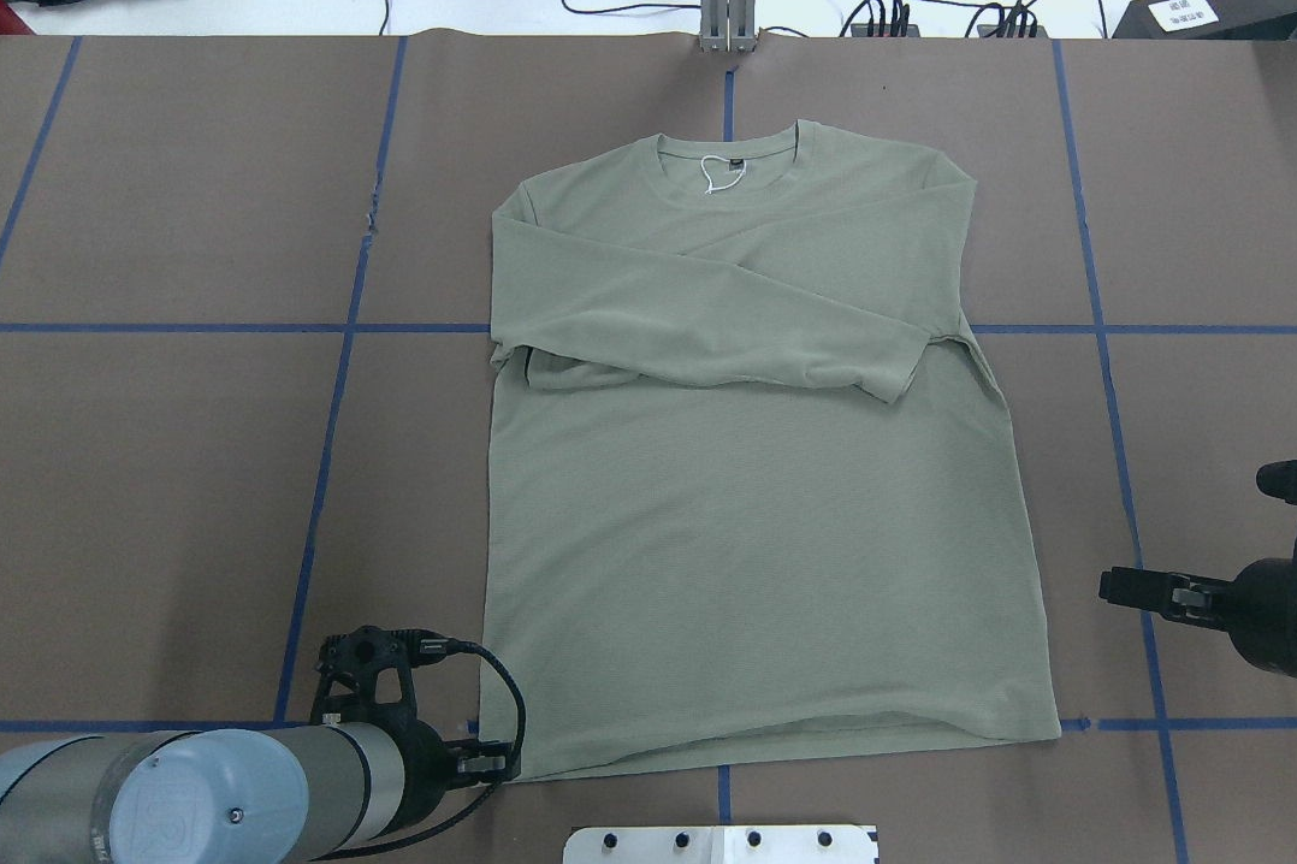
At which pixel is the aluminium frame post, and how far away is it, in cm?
(727, 23), 99.0 cm
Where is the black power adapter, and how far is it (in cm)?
(1143, 17), 111.5 cm
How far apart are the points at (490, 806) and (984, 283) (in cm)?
71.6
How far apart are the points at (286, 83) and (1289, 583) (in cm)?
114.2
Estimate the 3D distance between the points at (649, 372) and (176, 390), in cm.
48.5
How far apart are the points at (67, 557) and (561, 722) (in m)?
0.499
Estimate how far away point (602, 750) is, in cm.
73.9
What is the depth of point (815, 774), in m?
0.743
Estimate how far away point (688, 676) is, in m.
0.768
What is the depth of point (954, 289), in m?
0.903
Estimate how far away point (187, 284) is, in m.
0.907
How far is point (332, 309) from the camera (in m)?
0.900
